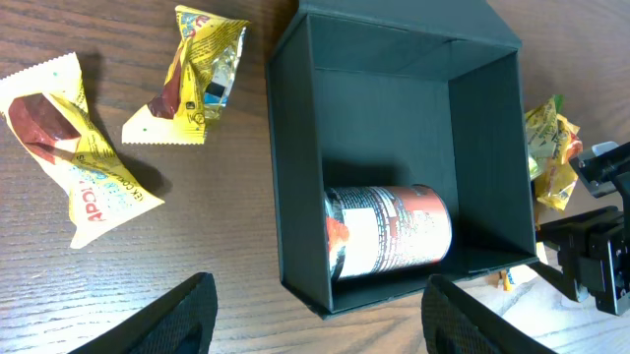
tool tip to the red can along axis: 11.0 cm
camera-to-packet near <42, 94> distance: 17.5 cm
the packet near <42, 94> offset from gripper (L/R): 15.1 cm to the left
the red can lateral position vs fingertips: 4.8 cm to the right
